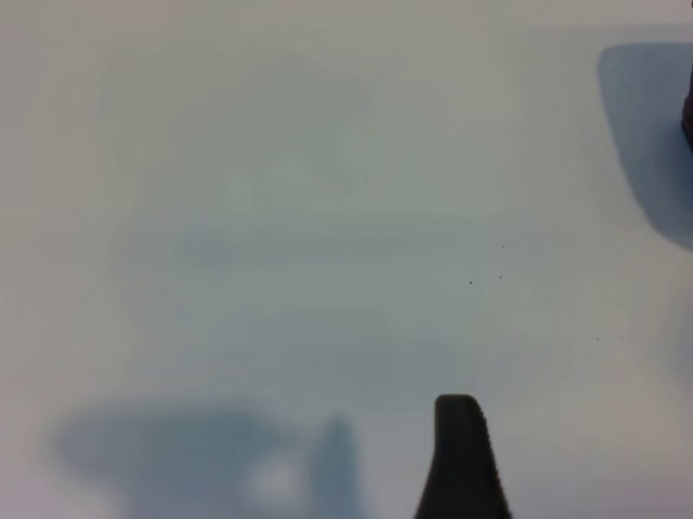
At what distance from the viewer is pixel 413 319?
331 mm

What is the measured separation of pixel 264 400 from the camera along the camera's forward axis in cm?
31.0

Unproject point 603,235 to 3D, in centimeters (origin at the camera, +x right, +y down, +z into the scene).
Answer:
(15.9, -0.6, 35.8)

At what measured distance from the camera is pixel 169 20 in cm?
42.4

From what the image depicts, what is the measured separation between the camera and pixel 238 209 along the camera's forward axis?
1.181ft

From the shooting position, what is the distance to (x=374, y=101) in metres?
0.40

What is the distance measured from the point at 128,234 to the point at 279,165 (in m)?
0.10

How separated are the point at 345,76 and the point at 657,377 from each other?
0.921 feet

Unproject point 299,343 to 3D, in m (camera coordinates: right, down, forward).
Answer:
(-0.031, 0.057, 0.323)

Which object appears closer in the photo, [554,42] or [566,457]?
[566,457]

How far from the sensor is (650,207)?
0.37 m

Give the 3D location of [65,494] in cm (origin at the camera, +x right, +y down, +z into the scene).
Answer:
(-14.7, 12.8, 28.8)

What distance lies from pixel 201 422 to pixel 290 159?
0.17m

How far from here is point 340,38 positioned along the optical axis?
1.386 ft

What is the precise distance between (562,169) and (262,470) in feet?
0.88

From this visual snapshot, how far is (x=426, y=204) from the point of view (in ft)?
1.20

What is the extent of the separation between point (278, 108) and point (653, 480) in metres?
0.32

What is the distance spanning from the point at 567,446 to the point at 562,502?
28mm

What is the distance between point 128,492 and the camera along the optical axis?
0.951ft
